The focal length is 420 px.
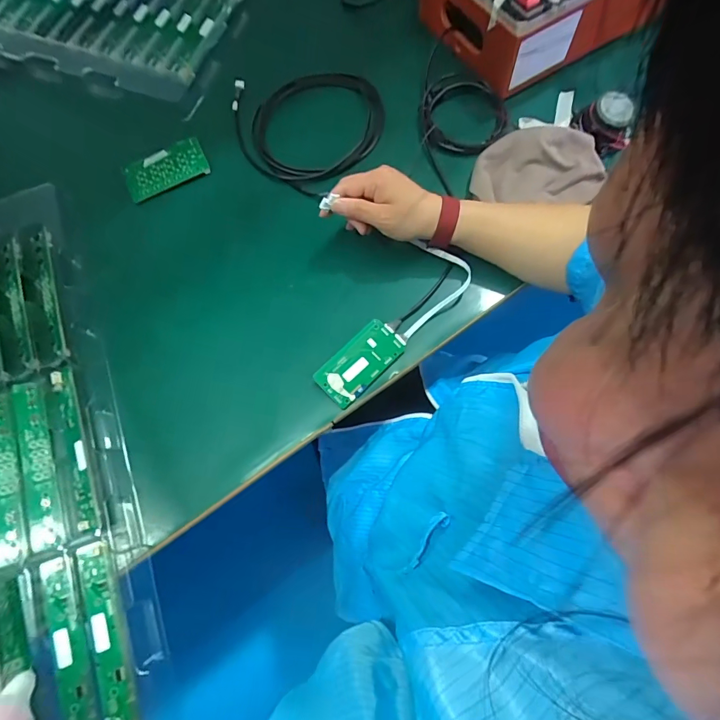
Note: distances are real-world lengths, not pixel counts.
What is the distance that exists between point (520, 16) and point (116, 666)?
779mm

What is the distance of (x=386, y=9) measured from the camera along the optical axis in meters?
0.626

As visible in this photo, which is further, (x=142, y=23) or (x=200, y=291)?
(x=142, y=23)

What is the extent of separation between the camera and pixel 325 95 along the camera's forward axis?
0.572 metres

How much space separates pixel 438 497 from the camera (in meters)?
0.267

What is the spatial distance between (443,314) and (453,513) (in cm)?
26.8

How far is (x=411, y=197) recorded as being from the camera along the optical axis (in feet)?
1.423

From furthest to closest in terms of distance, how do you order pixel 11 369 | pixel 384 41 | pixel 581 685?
pixel 384 41 → pixel 11 369 → pixel 581 685

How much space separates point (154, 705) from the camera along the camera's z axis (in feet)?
1.217

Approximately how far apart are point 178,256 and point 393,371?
11.86 inches

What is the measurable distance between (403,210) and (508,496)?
1.055ft

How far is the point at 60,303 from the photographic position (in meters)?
0.471

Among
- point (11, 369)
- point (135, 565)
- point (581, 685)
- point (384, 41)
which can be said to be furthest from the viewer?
point (384, 41)

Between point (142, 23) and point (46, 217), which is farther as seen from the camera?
point (142, 23)

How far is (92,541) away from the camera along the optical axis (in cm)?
40.1

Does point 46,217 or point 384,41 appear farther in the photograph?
point 384,41

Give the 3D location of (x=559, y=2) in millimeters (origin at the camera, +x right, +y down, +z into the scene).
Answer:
(231, -413, 480)

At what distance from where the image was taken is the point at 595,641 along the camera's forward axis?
0.143m

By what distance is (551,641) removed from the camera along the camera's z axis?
15.2 cm

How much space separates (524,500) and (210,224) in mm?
491

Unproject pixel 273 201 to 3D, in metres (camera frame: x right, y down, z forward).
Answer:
(-0.111, -0.203, 0.532)

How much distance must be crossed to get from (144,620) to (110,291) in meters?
0.353

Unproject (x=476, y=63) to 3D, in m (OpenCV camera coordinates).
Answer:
(0.160, -0.409, 0.572)
